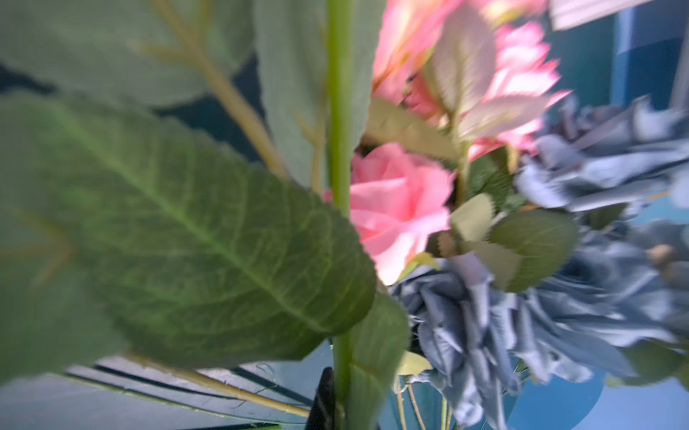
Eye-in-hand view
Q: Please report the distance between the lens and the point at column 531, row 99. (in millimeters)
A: 91 millimeters
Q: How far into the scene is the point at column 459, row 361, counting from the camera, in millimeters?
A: 111 millimeters
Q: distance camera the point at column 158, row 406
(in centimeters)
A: 10.8 centimeters
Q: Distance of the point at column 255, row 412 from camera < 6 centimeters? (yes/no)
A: No
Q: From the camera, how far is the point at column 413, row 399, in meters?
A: 0.238 meters
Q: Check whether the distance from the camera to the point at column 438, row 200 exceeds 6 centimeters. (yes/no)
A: Yes
